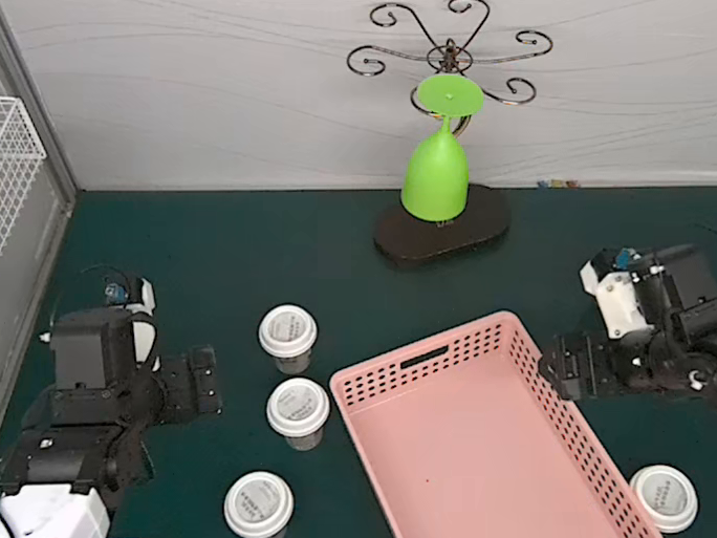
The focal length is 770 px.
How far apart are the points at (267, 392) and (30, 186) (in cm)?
34.7
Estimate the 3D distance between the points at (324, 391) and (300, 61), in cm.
47.3
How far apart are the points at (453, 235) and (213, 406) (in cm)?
52.5
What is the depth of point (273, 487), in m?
0.845
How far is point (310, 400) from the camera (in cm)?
91.9
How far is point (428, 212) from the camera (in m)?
0.968
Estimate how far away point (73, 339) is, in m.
0.593
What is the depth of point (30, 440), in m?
0.562
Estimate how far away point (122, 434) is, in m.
0.588
